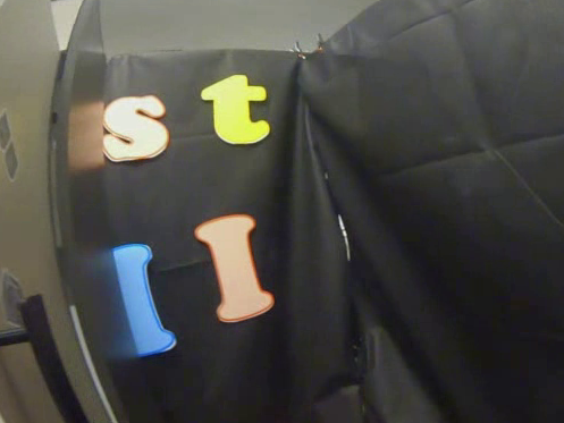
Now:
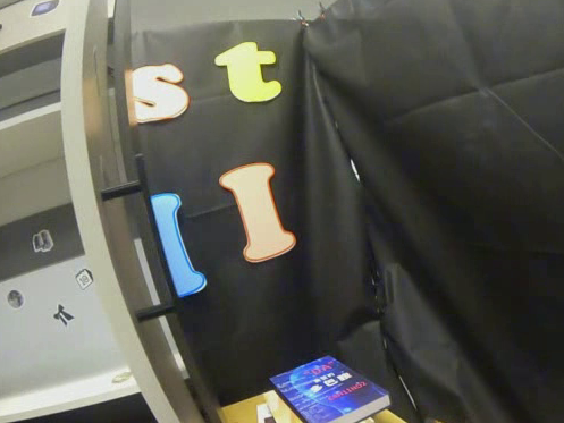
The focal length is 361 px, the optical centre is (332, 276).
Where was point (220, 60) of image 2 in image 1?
[207, 94]
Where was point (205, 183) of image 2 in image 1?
[181, 233]
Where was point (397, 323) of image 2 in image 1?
[377, 389]
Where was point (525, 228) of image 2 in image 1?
[524, 309]
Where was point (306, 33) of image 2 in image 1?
[302, 68]
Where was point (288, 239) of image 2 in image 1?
[266, 299]
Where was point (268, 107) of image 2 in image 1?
[254, 151]
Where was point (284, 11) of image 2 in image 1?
[281, 41]
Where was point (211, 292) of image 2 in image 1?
[181, 350]
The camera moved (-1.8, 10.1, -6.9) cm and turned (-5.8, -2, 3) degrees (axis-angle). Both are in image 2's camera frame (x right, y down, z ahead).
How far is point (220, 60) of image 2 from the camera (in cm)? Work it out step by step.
Same point in image 1: (207, 94)
Lens distortion: too large to triangulate
Estimated depth ≈ 91.8 cm
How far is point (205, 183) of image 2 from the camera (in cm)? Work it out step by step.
Same point in image 1: (181, 233)
Lens distortion: too large to triangulate
Estimated depth ≈ 93.3 cm
